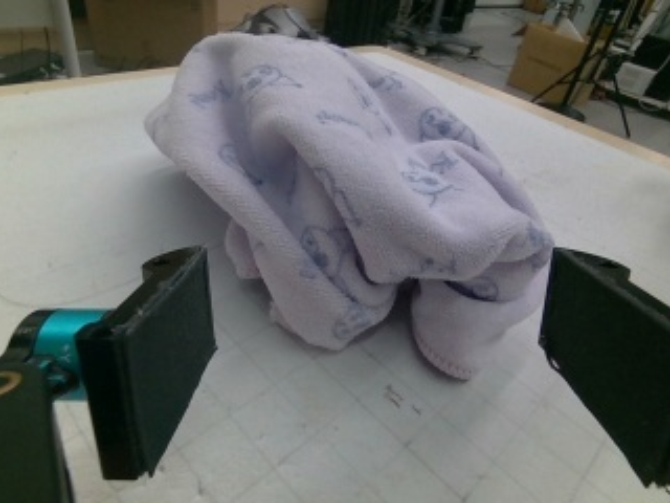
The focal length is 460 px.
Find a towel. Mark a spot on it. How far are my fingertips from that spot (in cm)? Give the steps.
Where the fingertips would meet: pixel (372, 281), depth ≈ 11.4 cm
Towel: pixel (361, 189), depth ≈ 14.6 cm
Ahead = object depth − fingertip depth = 14.6 − 11.4 = 3.2 cm
Right of the fingertips ≈ -0.1 cm
Down from the fingertips ≈ -2.7 cm
Distance = √(ahead² + right² + down²) = √(3.2² + (-0.1)² + (-2.7)²) = 4.2 cm
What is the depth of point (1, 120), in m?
0.29
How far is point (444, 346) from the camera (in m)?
0.18
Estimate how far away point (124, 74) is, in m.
0.43
